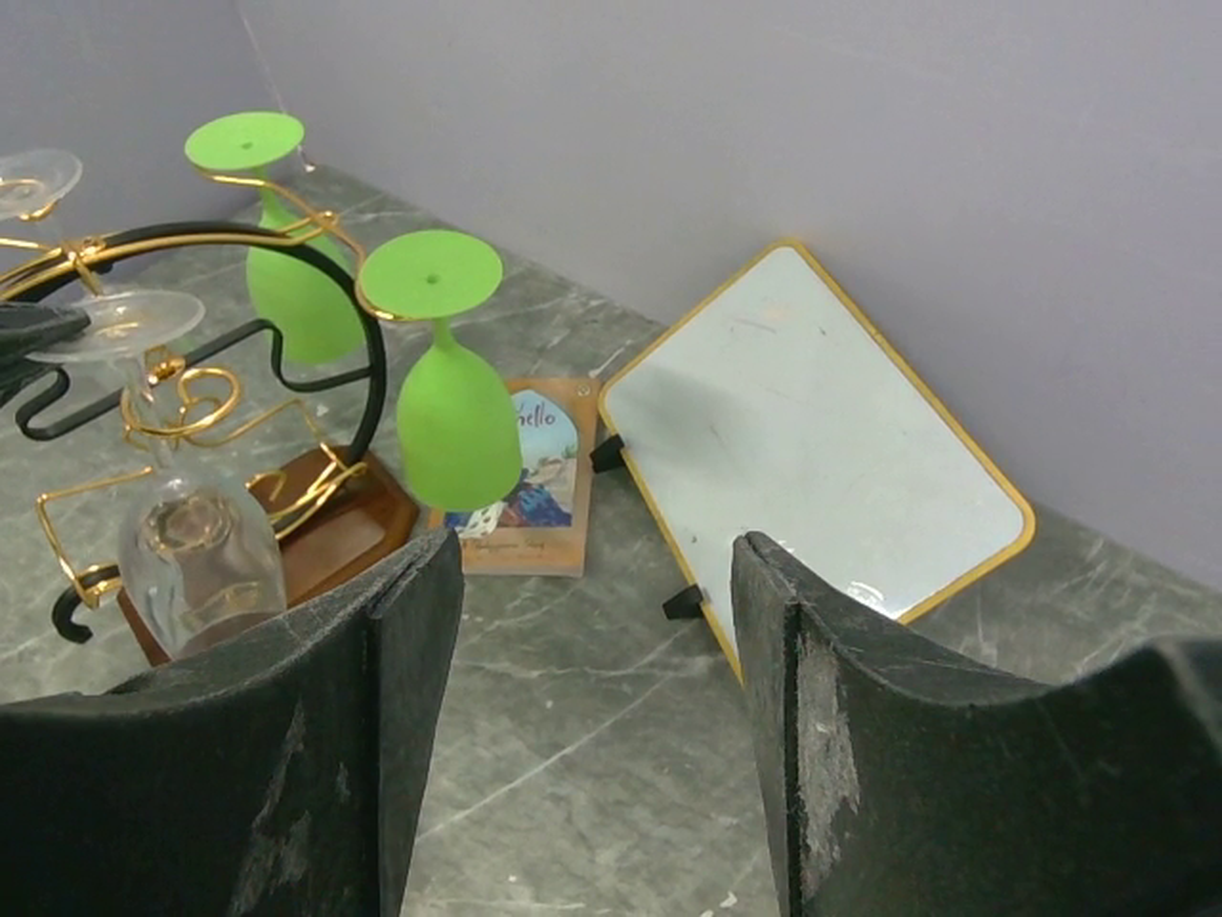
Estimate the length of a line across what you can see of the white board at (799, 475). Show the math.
Physical size ≈ 20.9 cm
Edge pixels: (684, 569), (918, 380)
Size in pixels = √((918 − 684)² + (569 − 380)²) = 301 px
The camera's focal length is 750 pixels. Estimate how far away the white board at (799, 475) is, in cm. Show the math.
Depth = focal length × physical size ÷ size in pixels = 750 × 20.9 ÷ 301 = 52.1 cm
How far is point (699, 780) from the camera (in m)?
0.48
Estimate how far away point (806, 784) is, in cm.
9.5
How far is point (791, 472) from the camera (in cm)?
52.9
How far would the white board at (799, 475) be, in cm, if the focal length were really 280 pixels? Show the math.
Depth = focal length × physical size ÷ size in pixels = 280 × 20.9 ÷ 301 = 19.4 cm
